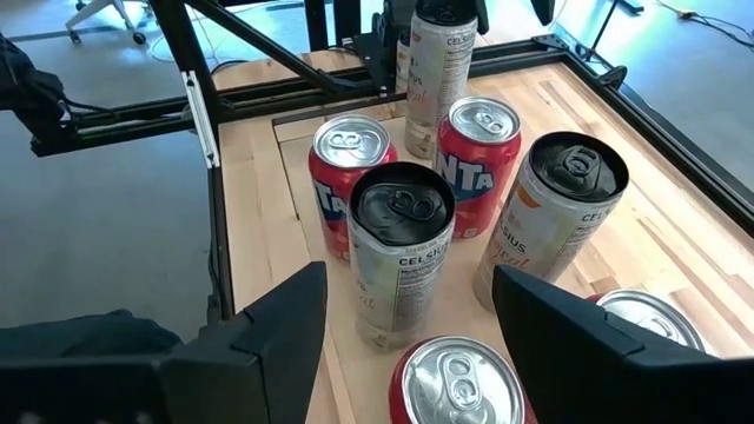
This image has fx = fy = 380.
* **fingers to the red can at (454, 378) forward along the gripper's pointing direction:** 40 millimeters
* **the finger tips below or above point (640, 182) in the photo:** Below
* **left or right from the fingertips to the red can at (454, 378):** Right
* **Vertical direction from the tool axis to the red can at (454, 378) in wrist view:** Down
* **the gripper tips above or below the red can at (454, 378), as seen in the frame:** Above
